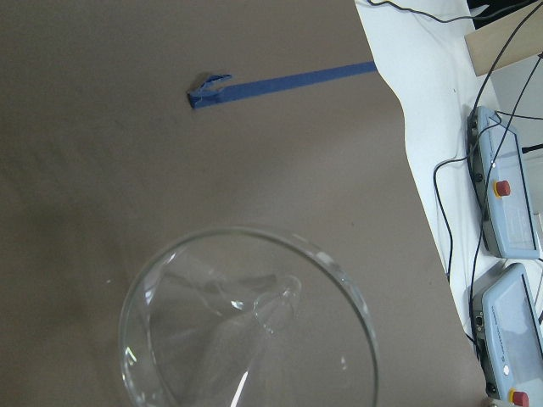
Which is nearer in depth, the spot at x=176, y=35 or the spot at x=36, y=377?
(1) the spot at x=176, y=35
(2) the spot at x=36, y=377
(2)
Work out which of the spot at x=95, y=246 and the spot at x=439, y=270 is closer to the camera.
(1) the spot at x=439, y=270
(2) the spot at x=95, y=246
(2)
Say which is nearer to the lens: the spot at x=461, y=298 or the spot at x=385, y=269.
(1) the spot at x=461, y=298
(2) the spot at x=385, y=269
(2)
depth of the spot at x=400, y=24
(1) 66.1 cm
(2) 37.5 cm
(1)
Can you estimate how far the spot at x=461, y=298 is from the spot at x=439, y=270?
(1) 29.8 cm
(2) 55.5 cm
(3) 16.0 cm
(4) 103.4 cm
(1)
